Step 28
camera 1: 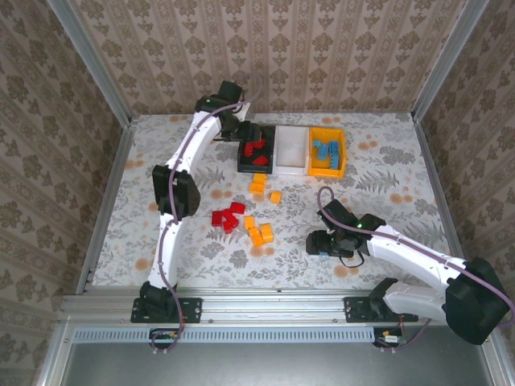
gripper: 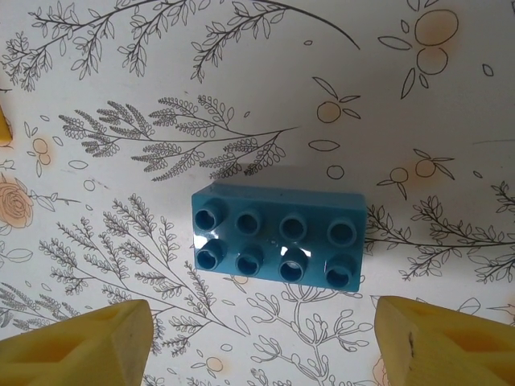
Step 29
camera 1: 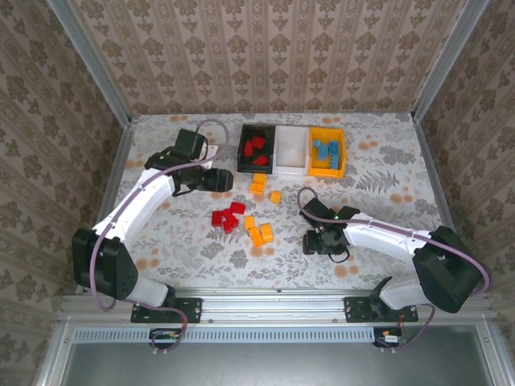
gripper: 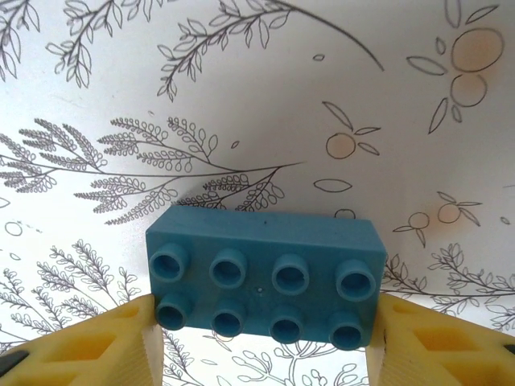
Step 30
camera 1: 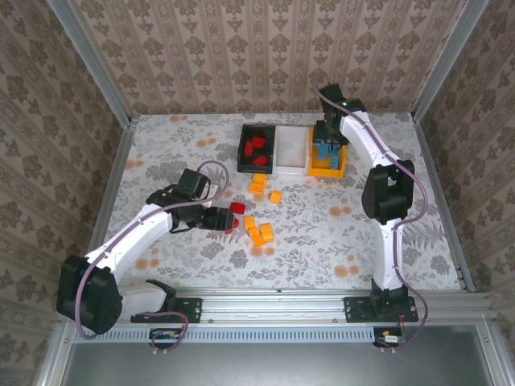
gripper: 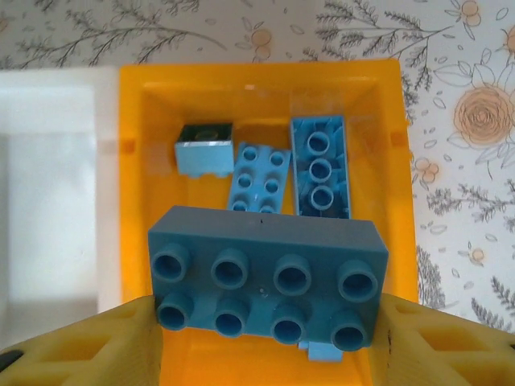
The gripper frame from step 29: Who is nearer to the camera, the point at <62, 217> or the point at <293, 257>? The point at <293, 257>.
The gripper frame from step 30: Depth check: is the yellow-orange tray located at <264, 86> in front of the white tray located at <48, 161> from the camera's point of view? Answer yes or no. Yes.
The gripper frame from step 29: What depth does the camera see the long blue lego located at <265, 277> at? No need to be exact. 84 mm.
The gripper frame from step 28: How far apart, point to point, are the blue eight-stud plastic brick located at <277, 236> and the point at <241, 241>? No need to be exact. 14 mm.
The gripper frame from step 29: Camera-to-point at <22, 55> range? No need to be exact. 93 mm.
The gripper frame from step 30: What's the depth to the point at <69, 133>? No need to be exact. 207 mm.
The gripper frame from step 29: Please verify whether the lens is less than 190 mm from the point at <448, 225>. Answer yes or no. Yes.
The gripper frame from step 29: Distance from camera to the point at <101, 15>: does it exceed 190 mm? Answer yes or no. No.
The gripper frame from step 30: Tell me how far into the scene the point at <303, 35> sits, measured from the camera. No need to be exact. 208 mm.
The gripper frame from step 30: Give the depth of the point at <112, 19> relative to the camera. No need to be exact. 209 mm.
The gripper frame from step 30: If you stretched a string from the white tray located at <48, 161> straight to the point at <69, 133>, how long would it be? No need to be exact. 23 mm.
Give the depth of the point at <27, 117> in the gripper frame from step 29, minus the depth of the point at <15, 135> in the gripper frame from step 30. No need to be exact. -108 mm.
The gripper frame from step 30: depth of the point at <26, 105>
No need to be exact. 154 mm.
